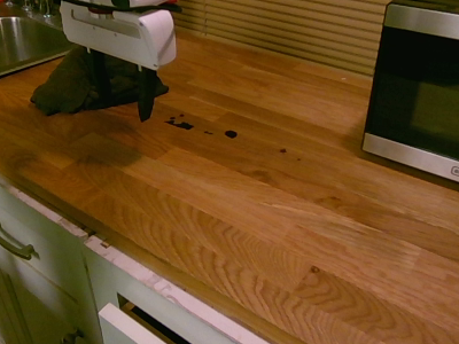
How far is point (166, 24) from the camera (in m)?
0.573
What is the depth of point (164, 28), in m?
0.571
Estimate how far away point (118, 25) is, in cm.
59.8
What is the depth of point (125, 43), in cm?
60.0
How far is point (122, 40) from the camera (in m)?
0.603
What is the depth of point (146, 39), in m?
0.570
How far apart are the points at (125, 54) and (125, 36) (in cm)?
2.7
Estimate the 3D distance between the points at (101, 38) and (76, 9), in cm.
6.0
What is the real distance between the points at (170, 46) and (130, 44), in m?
0.055
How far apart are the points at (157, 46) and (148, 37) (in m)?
0.016
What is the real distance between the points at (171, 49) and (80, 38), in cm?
16.0
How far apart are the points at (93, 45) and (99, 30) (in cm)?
3.1
